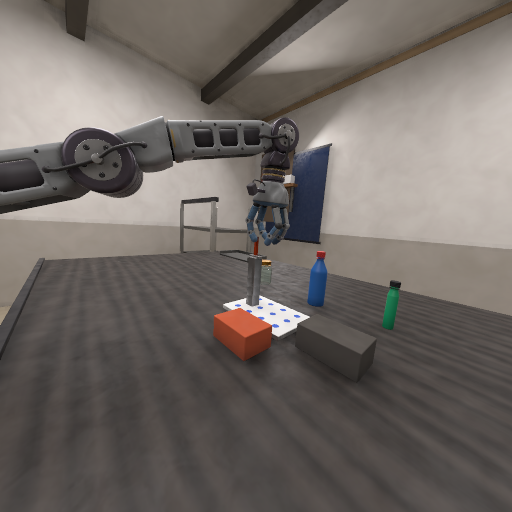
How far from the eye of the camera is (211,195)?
3908mm

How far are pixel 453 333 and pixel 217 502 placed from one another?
67.1 centimetres

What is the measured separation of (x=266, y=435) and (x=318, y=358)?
18.3cm

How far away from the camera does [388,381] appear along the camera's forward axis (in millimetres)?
350

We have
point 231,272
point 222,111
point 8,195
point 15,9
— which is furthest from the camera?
point 222,111

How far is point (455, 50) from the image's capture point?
2.17 meters

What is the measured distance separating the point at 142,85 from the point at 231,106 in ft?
5.24

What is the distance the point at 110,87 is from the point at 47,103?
75.8 centimetres

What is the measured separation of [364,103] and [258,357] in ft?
12.25

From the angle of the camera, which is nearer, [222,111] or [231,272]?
[231,272]

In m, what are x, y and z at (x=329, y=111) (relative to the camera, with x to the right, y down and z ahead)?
(1.179, -2.318, 3.219)

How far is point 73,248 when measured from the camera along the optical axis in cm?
264.0

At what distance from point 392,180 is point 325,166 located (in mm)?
1021

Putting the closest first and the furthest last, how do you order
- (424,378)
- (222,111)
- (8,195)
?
(8,195) → (424,378) → (222,111)

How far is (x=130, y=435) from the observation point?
23.7 centimetres

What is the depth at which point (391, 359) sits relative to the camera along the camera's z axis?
0.41 meters

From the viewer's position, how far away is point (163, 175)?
3.27 m

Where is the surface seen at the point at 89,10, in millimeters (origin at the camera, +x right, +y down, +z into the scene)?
(-1877, -2768, 2262)

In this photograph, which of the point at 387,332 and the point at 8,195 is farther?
the point at 387,332

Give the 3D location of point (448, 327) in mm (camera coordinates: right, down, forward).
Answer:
(552, 205, 575)

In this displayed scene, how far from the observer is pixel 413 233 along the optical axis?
252.7 centimetres

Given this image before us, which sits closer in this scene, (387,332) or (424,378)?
(424,378)

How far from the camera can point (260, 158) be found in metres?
4.40
